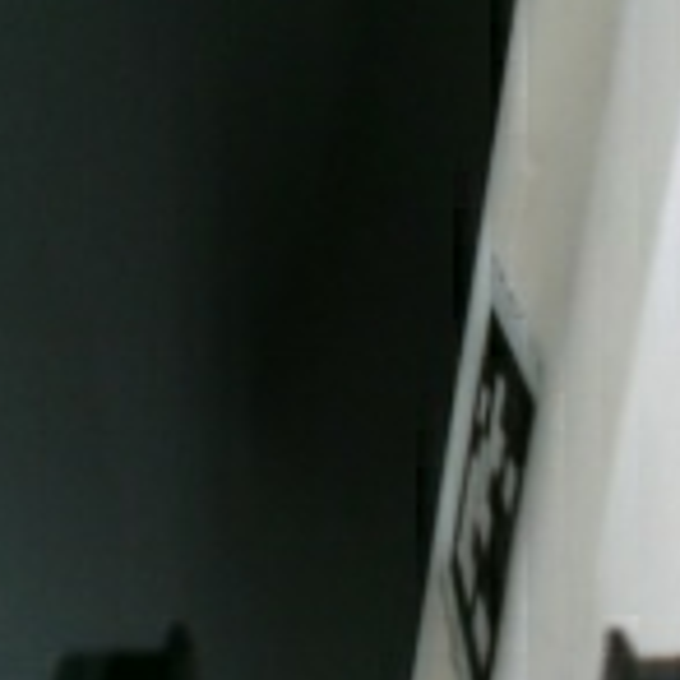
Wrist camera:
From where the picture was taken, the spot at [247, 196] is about 9 cm away.
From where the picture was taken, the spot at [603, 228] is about 9 cm away.
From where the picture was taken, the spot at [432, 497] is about 10 cm away.
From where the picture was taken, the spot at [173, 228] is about 9 cm away.
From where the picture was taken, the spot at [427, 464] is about 10 cm away.
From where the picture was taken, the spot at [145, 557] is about 10 cm away.
